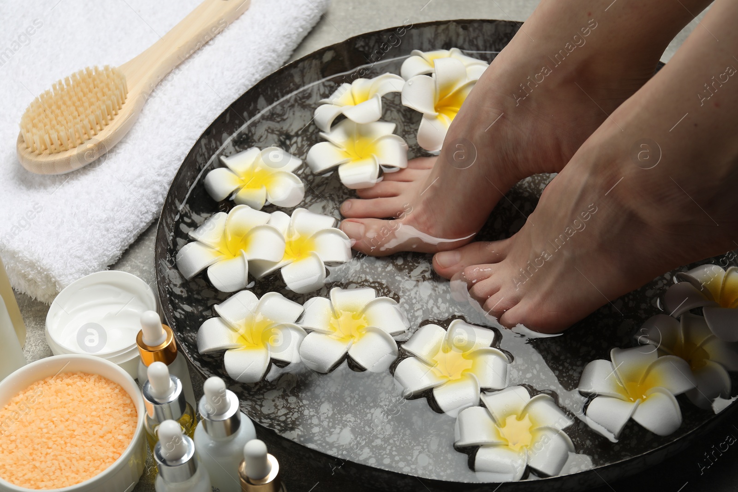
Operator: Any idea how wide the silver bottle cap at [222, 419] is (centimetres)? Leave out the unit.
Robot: 2.3
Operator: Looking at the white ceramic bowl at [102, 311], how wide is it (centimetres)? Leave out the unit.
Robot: 8.2
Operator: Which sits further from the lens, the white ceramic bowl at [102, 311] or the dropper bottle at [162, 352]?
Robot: white ceramic bowl
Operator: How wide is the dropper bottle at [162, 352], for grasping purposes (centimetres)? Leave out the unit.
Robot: 2.7
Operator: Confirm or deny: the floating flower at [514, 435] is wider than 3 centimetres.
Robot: yep
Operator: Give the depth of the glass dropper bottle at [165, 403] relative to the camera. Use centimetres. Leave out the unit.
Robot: 59.7
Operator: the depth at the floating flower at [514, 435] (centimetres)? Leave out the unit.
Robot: 63.2
